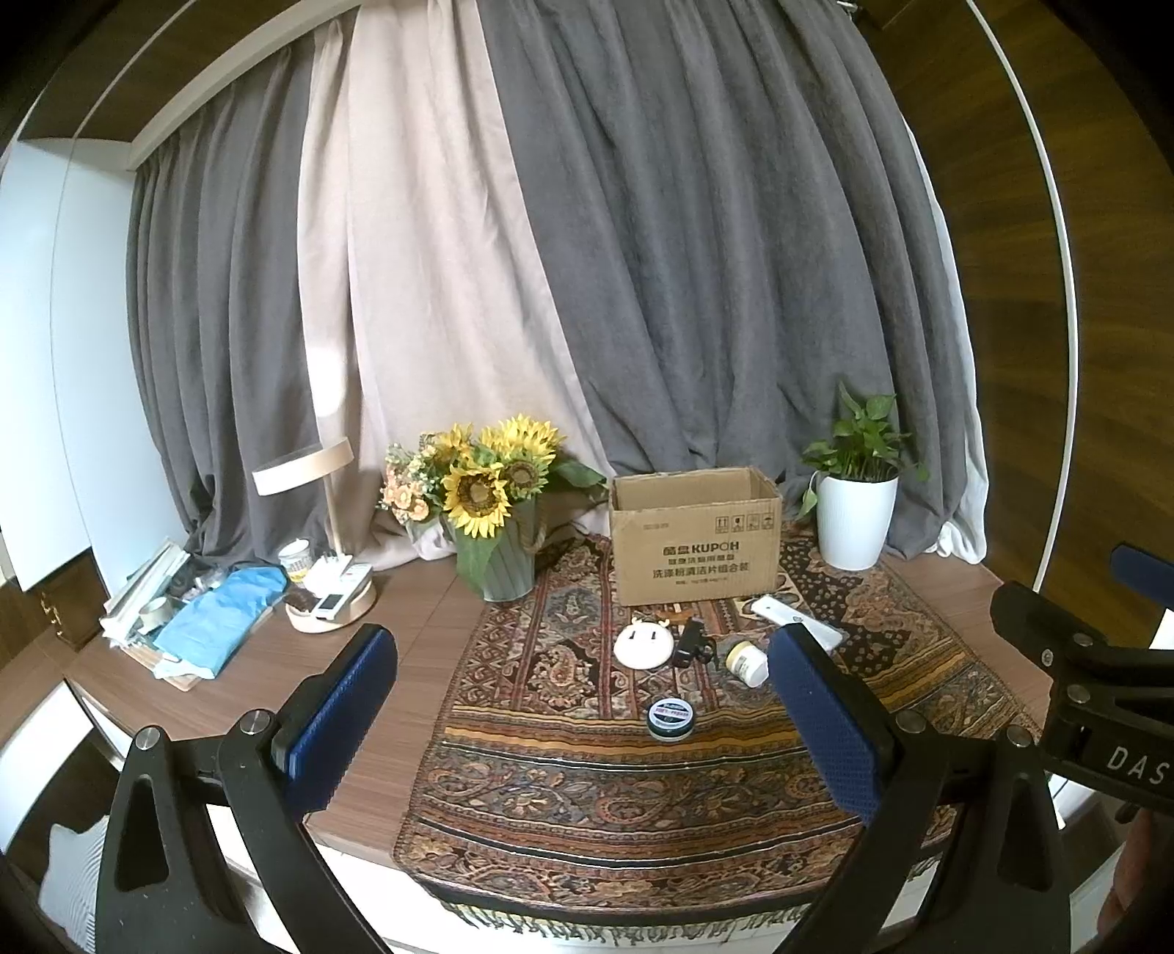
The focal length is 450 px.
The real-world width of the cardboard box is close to 22.6 centimeters.
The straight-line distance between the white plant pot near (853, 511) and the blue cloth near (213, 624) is 109.7 centimeters.
